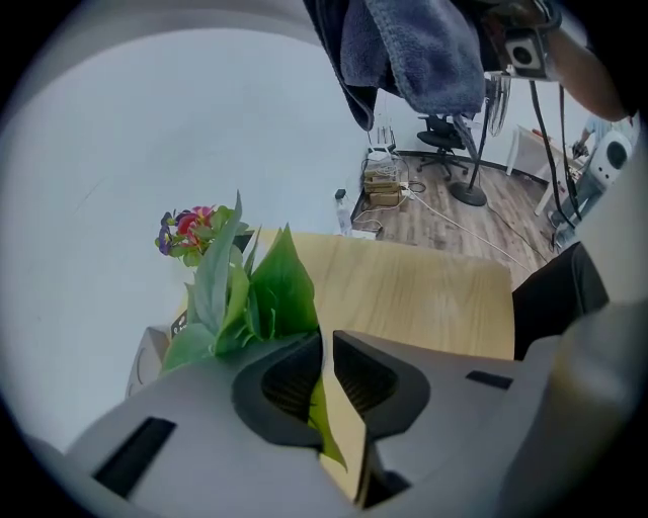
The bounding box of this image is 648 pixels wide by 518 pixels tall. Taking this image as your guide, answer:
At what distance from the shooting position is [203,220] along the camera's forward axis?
181mm

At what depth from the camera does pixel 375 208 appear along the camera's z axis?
1.424 meters

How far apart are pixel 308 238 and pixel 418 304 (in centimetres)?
22.5

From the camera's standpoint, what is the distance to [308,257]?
0.278m

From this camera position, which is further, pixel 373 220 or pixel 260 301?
pixel 373 220

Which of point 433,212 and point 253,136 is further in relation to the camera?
point 433,212

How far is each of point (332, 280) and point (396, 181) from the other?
1.421 metres

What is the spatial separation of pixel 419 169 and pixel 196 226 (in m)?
2.321

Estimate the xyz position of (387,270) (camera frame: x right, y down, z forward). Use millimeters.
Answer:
(99, 17, 229)

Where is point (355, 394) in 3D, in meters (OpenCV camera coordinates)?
(0.020, 0.083, 0.076)

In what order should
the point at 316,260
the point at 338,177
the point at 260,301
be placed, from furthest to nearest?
1. the point at 338,177
2. the point at 316,260
3. the point at 260,301

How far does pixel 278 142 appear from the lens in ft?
1.513

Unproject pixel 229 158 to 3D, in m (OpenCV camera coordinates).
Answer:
(-0.256, -0.276, 0.331)

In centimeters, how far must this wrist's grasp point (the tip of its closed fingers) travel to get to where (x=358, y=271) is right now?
14.3

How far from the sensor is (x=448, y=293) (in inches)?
7.30

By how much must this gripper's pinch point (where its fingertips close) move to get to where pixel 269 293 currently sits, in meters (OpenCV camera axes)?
(-0.045, -0.030, -0.009)

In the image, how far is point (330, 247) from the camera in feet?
0.911

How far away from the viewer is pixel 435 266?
0.211 m

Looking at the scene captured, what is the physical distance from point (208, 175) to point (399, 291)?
480 millimetres

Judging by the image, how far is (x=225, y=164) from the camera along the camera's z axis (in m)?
0.326

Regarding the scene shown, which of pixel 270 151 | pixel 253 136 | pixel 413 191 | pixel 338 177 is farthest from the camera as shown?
pixel 413 191

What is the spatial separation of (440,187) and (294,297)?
202.6 centimetres

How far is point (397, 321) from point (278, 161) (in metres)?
0.594

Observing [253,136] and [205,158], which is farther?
[253,136]

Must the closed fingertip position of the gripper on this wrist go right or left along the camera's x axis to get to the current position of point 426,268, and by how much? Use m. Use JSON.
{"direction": "right", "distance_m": 0.153}

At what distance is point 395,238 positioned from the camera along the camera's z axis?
1196 mm

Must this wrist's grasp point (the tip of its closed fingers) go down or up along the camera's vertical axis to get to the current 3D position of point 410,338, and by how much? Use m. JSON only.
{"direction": "down", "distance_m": 0.050}
